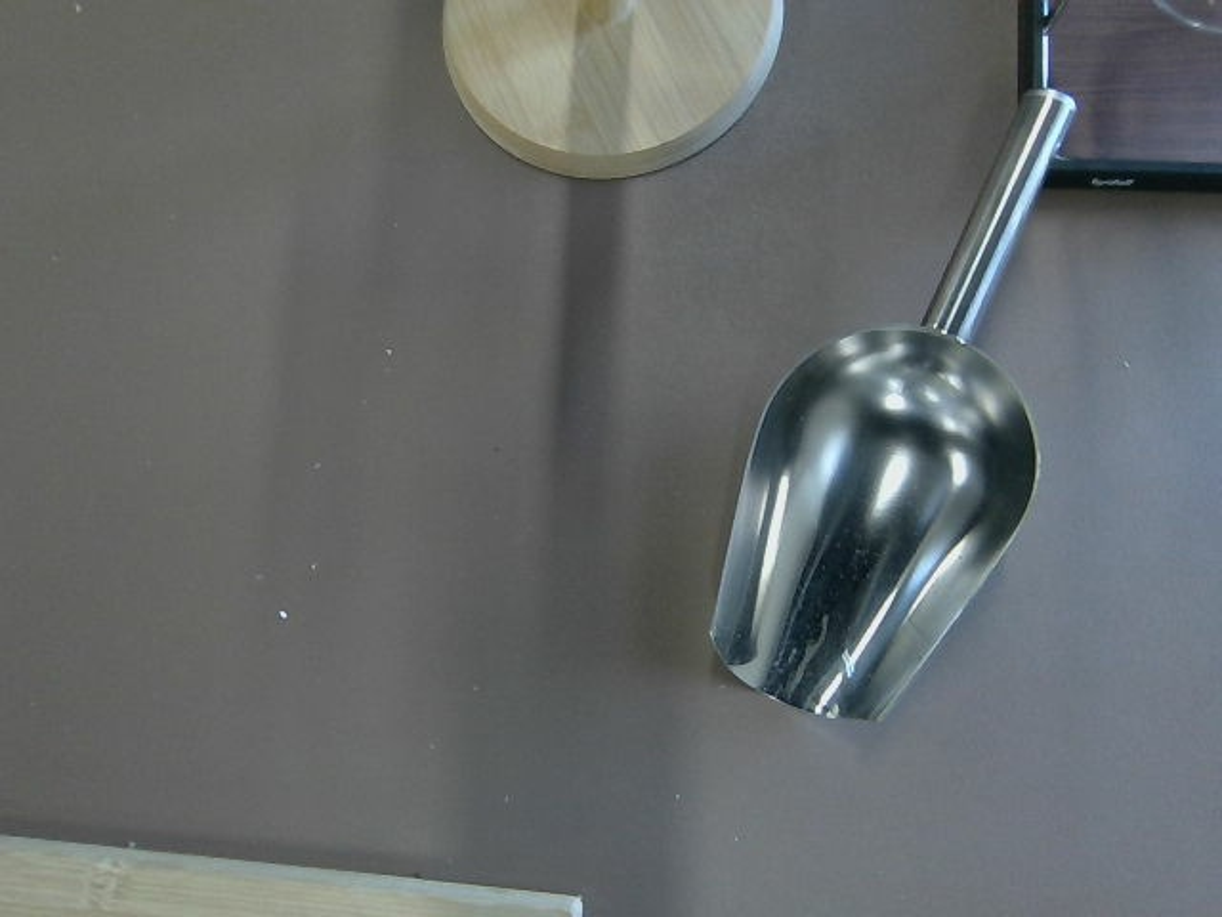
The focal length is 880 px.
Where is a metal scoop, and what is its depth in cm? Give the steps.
Position in the image: (888, 486)
Opposite edges: (839, 340), (1033, 482)
Size in pixels = √((1033 − 839)² + (482 − 340)²) = 240 px
Actual size ≈ 8.3 cm
Distance from the camera = focal length × actual size / size in pixels = 880 × 8.3 / 240 = 30.4 cm
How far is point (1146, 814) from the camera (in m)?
0.324
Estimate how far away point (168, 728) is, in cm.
36.7
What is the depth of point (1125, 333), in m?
0.352
